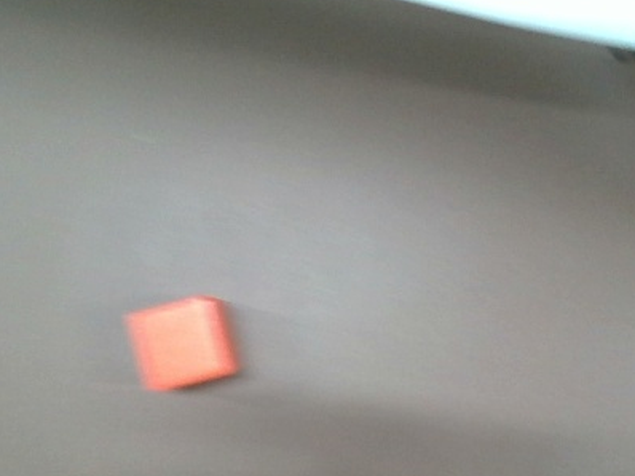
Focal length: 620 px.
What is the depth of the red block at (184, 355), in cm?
38.4
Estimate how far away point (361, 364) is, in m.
0.43
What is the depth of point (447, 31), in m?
0.43
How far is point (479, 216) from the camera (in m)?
0.43
